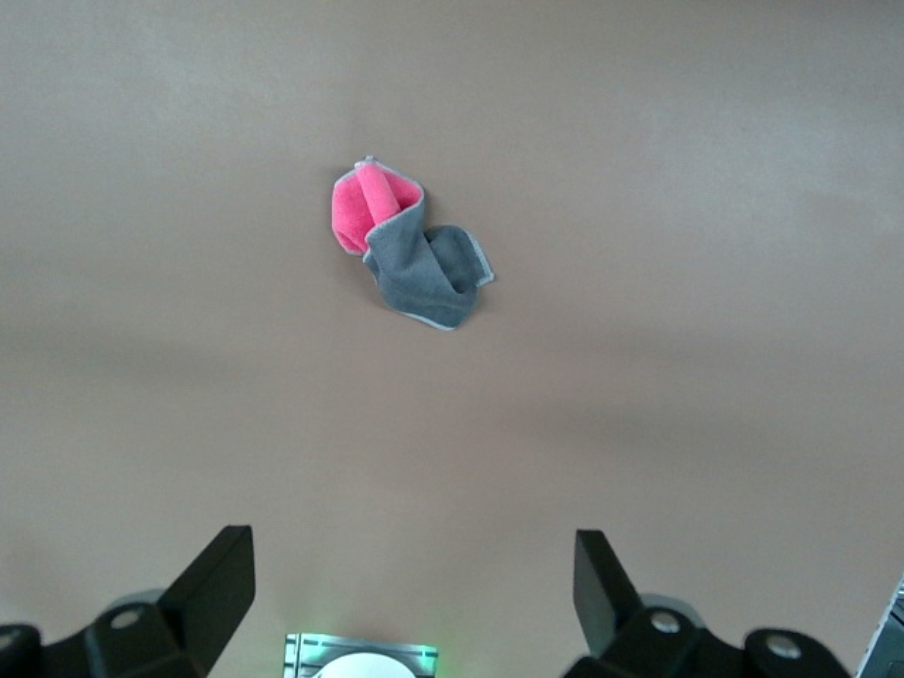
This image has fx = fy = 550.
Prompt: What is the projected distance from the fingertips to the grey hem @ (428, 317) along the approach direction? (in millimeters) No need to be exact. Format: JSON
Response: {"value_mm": 421}

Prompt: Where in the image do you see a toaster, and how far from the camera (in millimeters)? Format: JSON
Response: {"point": null, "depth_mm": null}

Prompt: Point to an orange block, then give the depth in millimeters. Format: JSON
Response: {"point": null, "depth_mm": null}

